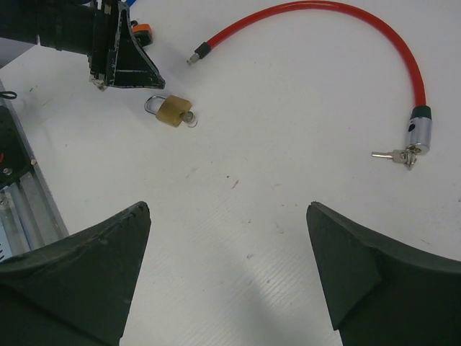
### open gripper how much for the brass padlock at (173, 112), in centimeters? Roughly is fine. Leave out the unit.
5

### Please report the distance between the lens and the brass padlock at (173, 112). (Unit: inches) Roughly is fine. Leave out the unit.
17

